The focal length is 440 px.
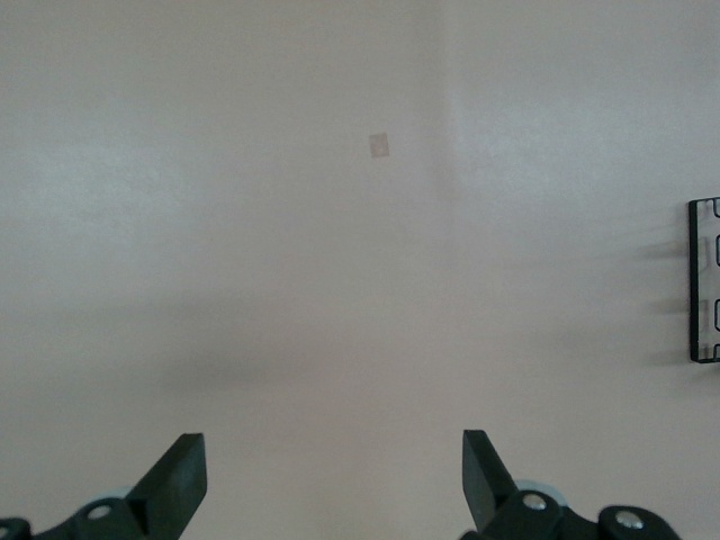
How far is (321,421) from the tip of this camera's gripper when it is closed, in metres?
0.47

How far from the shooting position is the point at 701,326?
1.967 feet

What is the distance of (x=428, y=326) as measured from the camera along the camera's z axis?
0.59 metres

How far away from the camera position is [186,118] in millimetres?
557

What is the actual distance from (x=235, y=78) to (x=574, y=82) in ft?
1.43

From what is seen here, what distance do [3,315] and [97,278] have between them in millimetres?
139

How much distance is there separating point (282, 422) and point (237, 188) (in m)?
0.33

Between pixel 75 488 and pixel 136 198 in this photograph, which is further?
pixel 75 488

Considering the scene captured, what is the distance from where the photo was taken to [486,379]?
1.986 feet

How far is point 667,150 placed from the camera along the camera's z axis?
571 millimetres

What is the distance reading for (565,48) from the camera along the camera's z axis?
55.4 centimetres

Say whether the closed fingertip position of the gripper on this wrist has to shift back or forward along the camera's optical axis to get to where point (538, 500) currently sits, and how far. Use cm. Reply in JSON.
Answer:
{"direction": "back", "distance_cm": 6.3}

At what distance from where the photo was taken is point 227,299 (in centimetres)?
58.6

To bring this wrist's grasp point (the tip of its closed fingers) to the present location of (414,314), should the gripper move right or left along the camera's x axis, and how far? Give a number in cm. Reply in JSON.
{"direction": "right", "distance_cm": 8.0}

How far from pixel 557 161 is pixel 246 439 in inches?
22.34

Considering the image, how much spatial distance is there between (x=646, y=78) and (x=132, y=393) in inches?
31.72

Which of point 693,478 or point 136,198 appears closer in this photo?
point 136,198

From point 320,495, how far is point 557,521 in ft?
1.96

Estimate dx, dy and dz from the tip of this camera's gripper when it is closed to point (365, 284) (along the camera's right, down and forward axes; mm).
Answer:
(12, -50, 422)

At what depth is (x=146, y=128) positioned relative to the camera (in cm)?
55.8

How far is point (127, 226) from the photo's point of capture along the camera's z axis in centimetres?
57.3

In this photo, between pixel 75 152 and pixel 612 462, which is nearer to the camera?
pixel 75 152

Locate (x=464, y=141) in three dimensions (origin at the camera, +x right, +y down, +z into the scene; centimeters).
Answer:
(13.1, -17.4, 56.6)

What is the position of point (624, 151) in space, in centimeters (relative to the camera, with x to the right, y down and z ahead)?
(34.5, -16.3, 57.0)

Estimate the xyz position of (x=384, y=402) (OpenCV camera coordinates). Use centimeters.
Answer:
(2.9, 17.7, 60.7)
